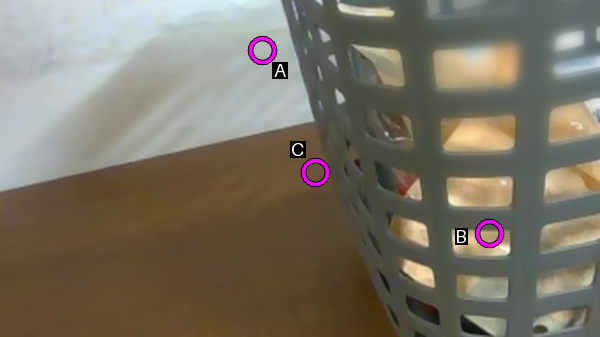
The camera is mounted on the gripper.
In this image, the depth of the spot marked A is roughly 59.2 cm.
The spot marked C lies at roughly 53.2 cm from the camera.
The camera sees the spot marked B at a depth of 22.2 cm.
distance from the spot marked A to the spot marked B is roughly 41.4 cm
